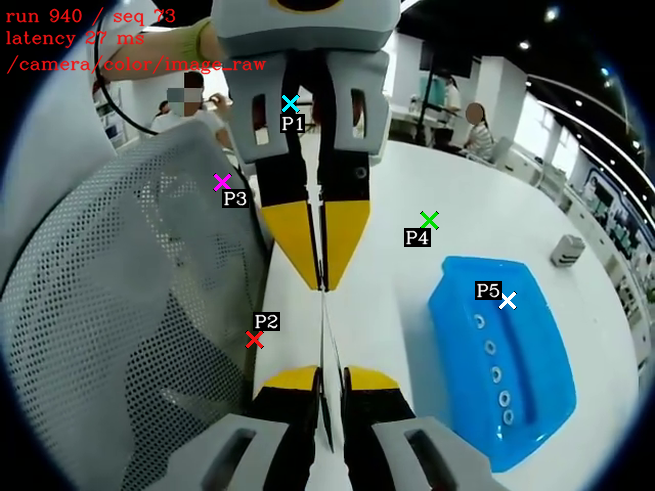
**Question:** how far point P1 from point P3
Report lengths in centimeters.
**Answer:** about 12.4 centimetres

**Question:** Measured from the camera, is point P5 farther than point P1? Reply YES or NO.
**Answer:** YES

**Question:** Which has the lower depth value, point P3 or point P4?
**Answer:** point P3

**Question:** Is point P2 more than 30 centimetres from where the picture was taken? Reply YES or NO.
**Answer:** NO

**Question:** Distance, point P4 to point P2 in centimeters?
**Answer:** about 26.9 centimetres

